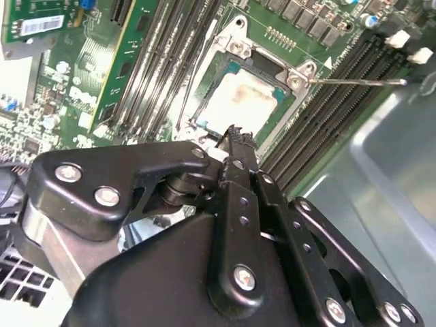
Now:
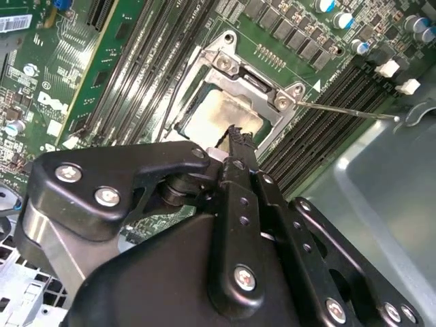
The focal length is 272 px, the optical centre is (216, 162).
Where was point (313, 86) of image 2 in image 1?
[324, 64]
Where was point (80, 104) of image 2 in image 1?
[107, 95]
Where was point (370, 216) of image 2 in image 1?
[387, 186]
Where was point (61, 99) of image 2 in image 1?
[90, 92]
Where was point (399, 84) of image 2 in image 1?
[411, 54]
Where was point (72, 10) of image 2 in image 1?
[96, 9]
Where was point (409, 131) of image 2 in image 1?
[424, 102]
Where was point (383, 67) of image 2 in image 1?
[393, 37]
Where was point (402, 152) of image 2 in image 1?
[417, 121]
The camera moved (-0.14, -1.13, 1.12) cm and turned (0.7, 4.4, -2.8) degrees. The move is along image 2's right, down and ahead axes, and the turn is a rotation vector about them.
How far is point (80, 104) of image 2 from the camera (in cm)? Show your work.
Match in image 1: (107, 95)
Lens distortion: small
Corrected for the turn = (107, 95) rotated by (-0.7, -4.4, 2.8) degrees = (86, 90)
Shift in y = 90 − 104 = -14 px
Pixels from centre = 90 − 162 = -72 px
Depth = (focal length × move down − pixels from centre × move ahead) / shift = (272 × (-1.13) − (-72) × 1.12) / (-14) = (-307.36 − (-80.64)) / (-14) = -226.72 / (-14) = 16.2 cm
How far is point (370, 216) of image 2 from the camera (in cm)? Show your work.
Match in image 1: (387, 186)
Lens distortion: small
Corrected for the turn = (387, 186) rotated by (-0.7, -4.4, 2.8) degrees = (358, 196)
Shift in y = 196 − 216 = -20 px
Pixels from centre = 196 − 162 = 34 px
Depth = (focal length × move down − pixels from centre × move ahead) / shift = (272 × (-1.13) − 34 × 1.12) / (-20) = (-307.36 − 38.08) / (-20) = -345.44 / (-20) = 17.3 cm
